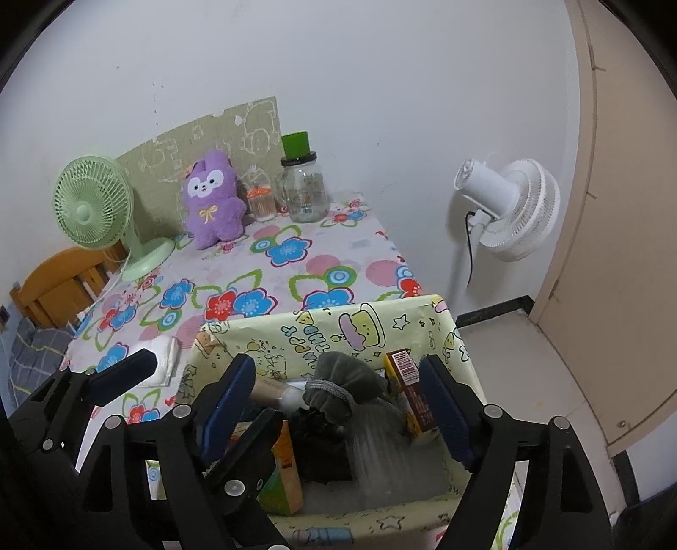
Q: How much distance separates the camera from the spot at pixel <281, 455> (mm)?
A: 146 mm.
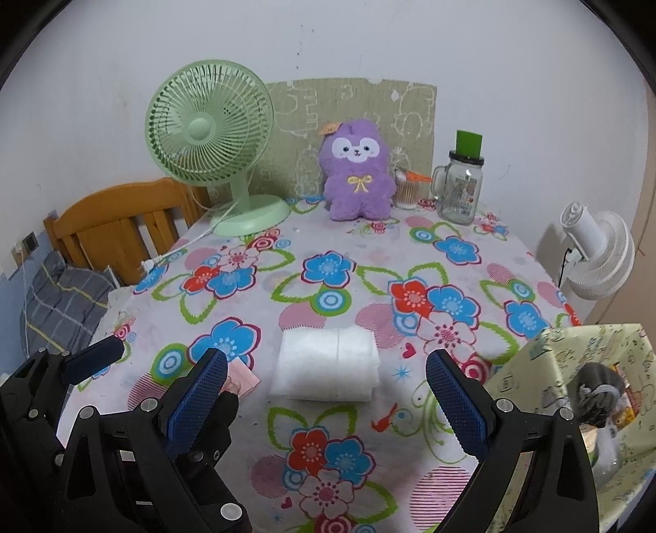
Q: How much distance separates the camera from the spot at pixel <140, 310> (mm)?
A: 295 mm.
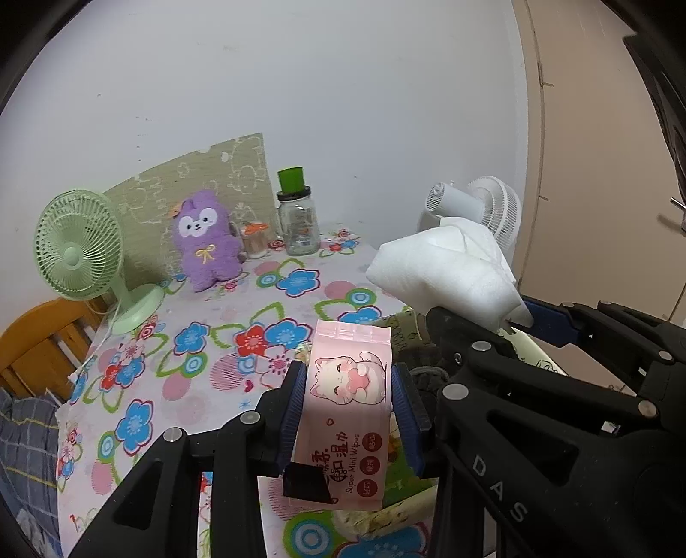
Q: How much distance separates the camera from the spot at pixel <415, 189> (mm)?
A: 753 mm.
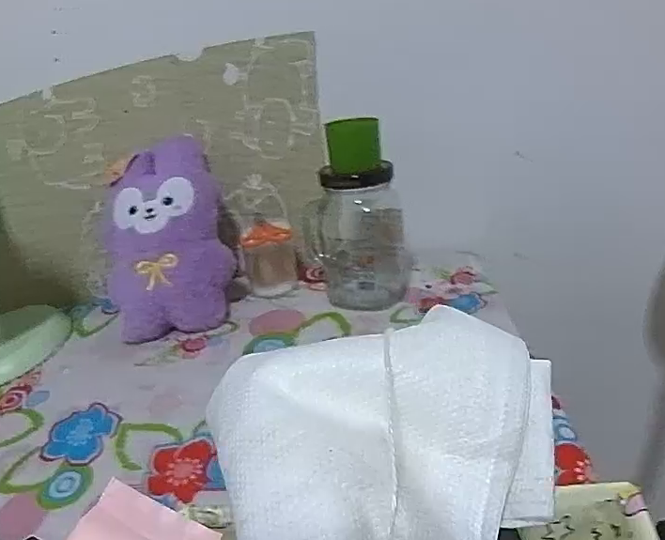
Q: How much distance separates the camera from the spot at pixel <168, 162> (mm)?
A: 622 mm.
